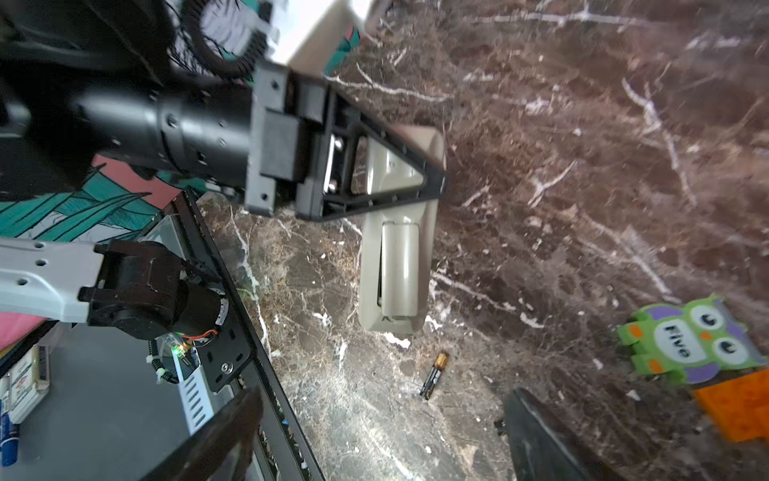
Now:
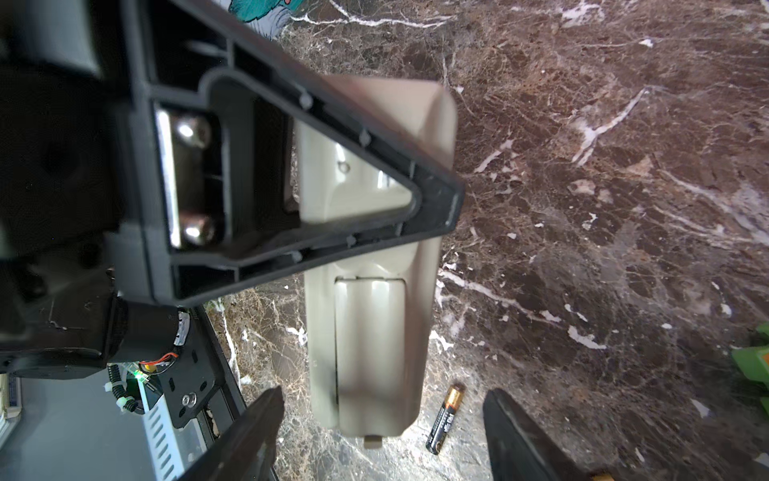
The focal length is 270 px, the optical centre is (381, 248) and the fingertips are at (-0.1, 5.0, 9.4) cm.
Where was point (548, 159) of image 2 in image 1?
[512, 201]
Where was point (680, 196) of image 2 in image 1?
[592, 231]
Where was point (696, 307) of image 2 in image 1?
[598, 301]
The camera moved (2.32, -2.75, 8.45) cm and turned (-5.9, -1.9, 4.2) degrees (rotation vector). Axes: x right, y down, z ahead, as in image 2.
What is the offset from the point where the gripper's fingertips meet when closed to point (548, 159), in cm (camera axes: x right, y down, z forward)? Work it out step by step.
Match in image 1: (512, 201)
Lens distortion: small
Without the rotation = (512, 201) rotated by (5.9, 1.9, -4.2) degrees = (522, 160)
Parallax in x = 522 - 548 = -26 px
Pixels from centre = 522 - 381 = 141 px
Depth = (focal length * move right - pixels from centre * move ahead) / parallax = (270 * 2.32 - 141 * 8.45) / (-26) = (626.4 - 1191.45) / (-26) = -565.05 / (-26) = 21.7 cm
Right of the camera: about 13.5 cm
Down from the camera: about -6.8 cm
Offset = (right, down, depth) - fingertips = (13.5, -6.8, 21.7) - (-0.1, 5.0, 9.4) = (13.6, -11.8, 12.3) cm
Between the fingers? no
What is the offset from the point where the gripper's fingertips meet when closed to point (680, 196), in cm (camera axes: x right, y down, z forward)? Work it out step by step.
Match in image 1: (592, 231)
Lens distortion: small
Without the rotation = (592, 231) rotated by (5.9, 1.9, -4.2) degrees = (607, 185)
Parallax in x = 607 - 680 = -73 px
Pixels from centre = 607 - 381 = 226 px
Depth = (focal length * move right - pixels from centre * move ahead) / parallax = (270 * 2.32 - 226 * 8.45) / (-73) = (626.4 - 1909.7) / (-73) = -1283.3 / (-73) = 17.6 cm
Right of the camera: about 19.5 cm
Down from the camera: about -3.2 cm
Offset = (right, down, depth) - fingertips = (19.5, -3.2, 17.6) - (-0.1, 5.0, 9.4) = (19.6, -8.2, 8.2) cm
Between the fingers? no
